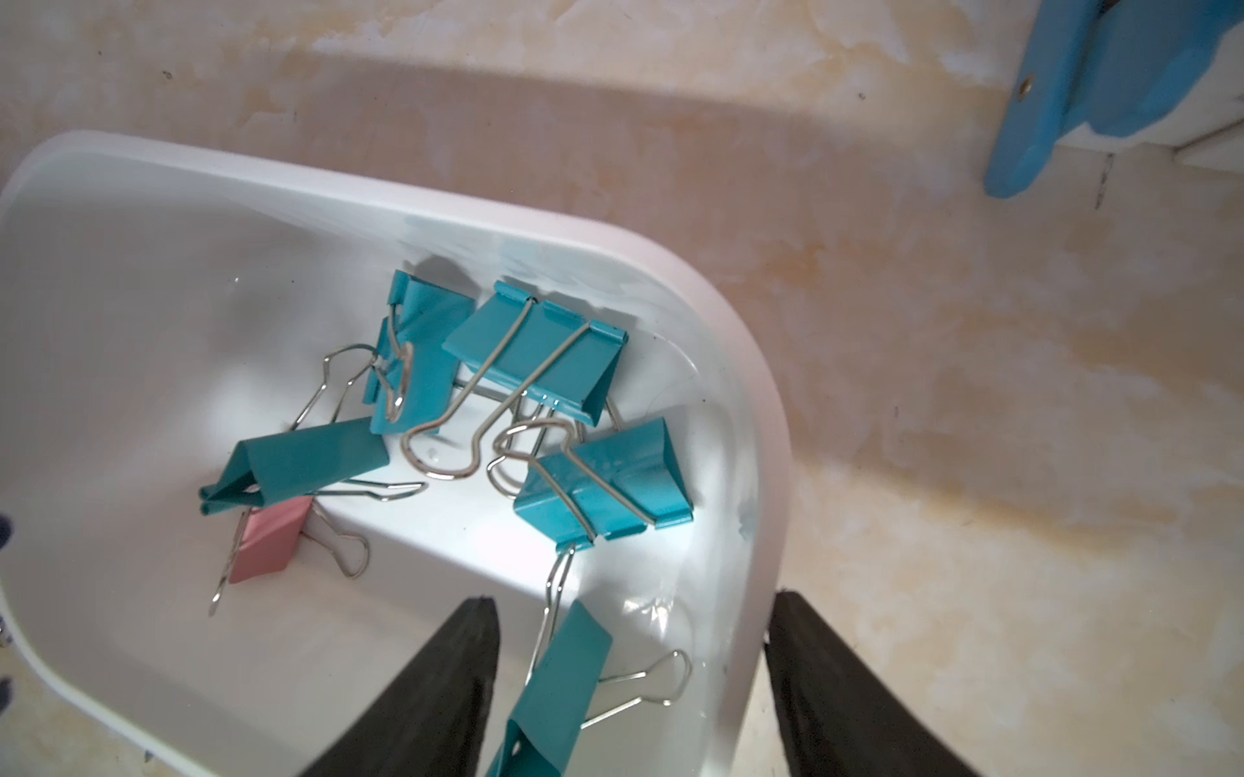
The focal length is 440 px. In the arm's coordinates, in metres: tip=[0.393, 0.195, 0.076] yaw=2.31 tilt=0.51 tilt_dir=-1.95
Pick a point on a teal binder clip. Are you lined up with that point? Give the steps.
Teal binder clip: pixel (611, 487)
Spot straight below the gripper: (666, 531)
Offset right in the image ≈ -0.016 m
Offset up in the image ≈ 0.018 m
Image right, in the arm's axes = (cos(yaw), sin(yaw)) = (cos(2.31), sin(2.31)) = (-0.674, 0.739)
Image up, in the arm's axes = (-sin(yaw), cos(yaw)) = (-0.739, -0.674)
Move = offset right × image right + offset up × image up = -0.016 × (-0.674, 0.739) + 0.018 × (-0.739, -0.674) = (-0.003, -0.024) m
New position = tip + move = (0.393, 0.195) + (-0.003, -0.024) = (0.390, 0.171) m
Length of the move = √((-0.003)² + (-0.024)²) = 0.024 m
Lined up (within 0.02 m)? 0.024 ≥ 0.02, so no
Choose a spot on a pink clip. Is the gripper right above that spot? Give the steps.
Pink clip: pixel (274, 527)
Spot straight below the gripper: (666, 531)
Offset right in the image ≈ -0.171 m
Offset up in the image ≈ -0.009 m
Image right, in the arm's axes = (cos(yaw), sin(yaw)) = (cos(2.31), sin(2.31)) = (-0.674, 0.739)
Image up, in the arm's axes = (-sin(yaw), cos(yaw)) = (-0.739, -0.674)
Move = offset right × image right + offset up × image up = -0.171 × (-0.674, 0.739) + (-0.009) × (-0.739, -0.674) = (0.122, -0.120) m
New position = tip + move = (0.393, 0.195) + (0.122, -0.120) = (0.515, 0.075) m
Length of the move = √(0.122² + (-0.120)²) = 0.171 m
Lined up (within 0.02 m)? 0.171 ≥ 0.02, so no
